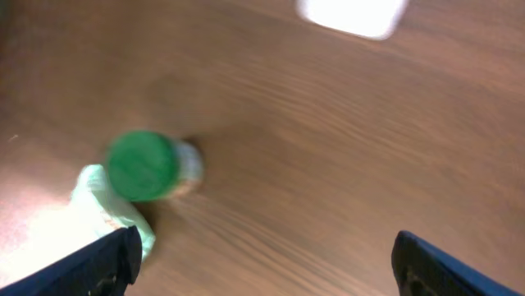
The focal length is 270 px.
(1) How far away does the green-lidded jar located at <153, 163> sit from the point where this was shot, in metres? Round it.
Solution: That's 0.24 m.
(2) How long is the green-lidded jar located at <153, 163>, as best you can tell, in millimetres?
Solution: Approximately 98 mm.
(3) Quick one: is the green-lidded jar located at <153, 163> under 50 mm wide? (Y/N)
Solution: N
